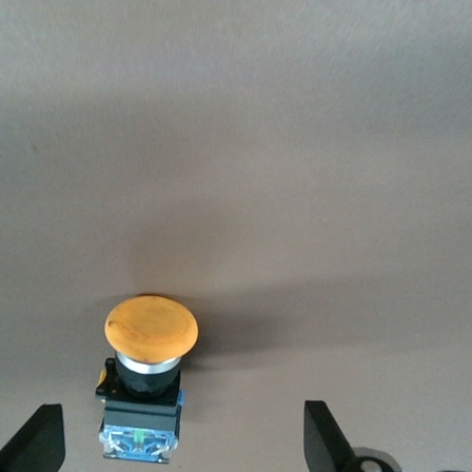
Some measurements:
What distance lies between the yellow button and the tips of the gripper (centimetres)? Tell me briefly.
Approximately 3.6 centimetres.

